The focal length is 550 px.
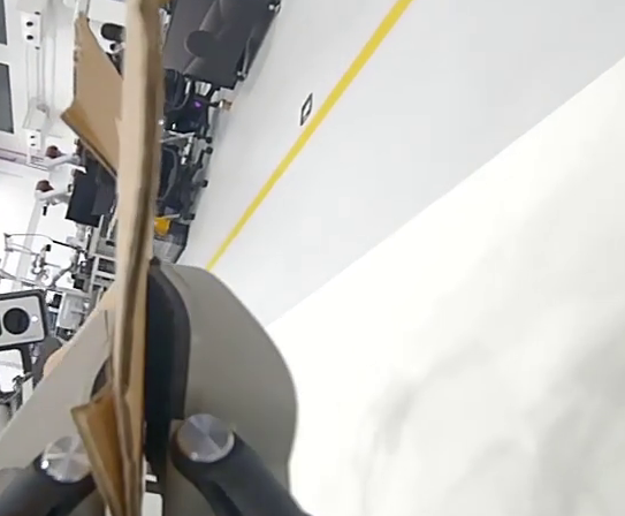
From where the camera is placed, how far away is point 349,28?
246.4 cm

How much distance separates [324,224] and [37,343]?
1906mm

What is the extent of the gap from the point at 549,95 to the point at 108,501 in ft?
4.525

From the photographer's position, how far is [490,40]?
1.552 m

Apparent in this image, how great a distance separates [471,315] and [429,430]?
0.078m

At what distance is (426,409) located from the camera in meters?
0.383

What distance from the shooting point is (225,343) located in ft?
0.330

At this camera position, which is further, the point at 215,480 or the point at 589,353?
the point at 589,353

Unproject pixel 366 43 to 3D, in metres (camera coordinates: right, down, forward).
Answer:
(0.184, -0.809, 2.255)

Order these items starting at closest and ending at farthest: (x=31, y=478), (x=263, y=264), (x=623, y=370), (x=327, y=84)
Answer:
1. (x=31, y=478)
2. (x=623, y=370)
3. (x=327, y=84)
4. (x=263, y=264)

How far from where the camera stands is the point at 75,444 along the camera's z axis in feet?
0.257

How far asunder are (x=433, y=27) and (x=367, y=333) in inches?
62.50

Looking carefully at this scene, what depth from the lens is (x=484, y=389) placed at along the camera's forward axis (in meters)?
0.342

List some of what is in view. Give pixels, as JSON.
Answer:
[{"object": "carton", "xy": [139, 99]}]

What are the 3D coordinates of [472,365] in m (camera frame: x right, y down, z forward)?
(0.092, 0.065, 0.356)

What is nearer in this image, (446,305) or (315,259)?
(446,305)

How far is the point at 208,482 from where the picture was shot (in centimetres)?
7.7

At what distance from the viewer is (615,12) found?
1.199 meters
